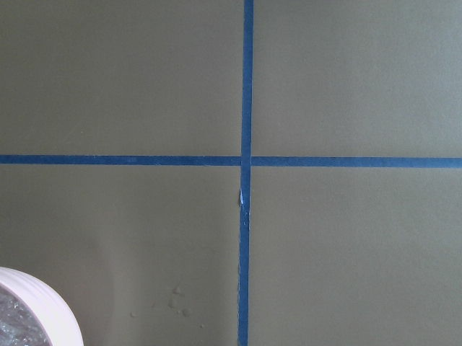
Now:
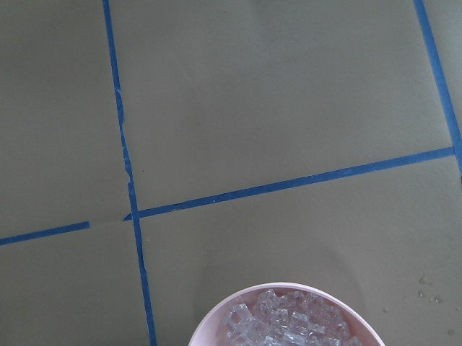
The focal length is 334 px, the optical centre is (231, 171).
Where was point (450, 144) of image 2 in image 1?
[239, 153]
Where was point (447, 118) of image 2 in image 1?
[243, 125]
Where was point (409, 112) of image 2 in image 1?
[209, 109]
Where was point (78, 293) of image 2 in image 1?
out of view
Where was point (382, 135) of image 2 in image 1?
[176, 128]
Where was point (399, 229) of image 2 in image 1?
[167, 232]
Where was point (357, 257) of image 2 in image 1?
[118, 254]
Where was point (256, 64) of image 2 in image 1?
[66, 15]
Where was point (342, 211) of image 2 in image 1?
[115, 201]
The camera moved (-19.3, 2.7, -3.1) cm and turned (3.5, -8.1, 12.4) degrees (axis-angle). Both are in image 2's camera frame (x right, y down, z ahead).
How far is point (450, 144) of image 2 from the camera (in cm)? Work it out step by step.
Same point in image 1: (239, 153)
Lens distortion: small
Without the rotation = (239, 153) rotated by (-3.5, 8.1, -12.4) degrees = (284, 167)
Shift in x = 284 − 450 = -166 px
Pixels from centre = 284 − 231 = 53 px
Depth = (focal length × move right − pixels from centre × move ahead) / shift = (334 × (-19.3) − 53 × (-3.1)) / (-166) = (-6446.2 − (-164.3)) / (-166) = -6281.9 / (-166) = 37.8 cm
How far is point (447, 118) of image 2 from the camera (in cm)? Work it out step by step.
Same point in image 1: (243, 125)
Lens distortion: small
Without the rotation = (243, 125) rotated by (-3.5, 8.1, -12.4) degrees = (282, 138)
Shift in x = 282 − 447 = -165 px
Pixels from centre = 282 − 231 = 51 px
Depth = (focal length × move right − pixels from centre × move ahead) / shift = (334 × (-19.3) − 51 × (-3.1)) / (-165) = (-6446.2 − (-158.1)) / (-165) = -6288.1 / (-165) = 38.1 cm
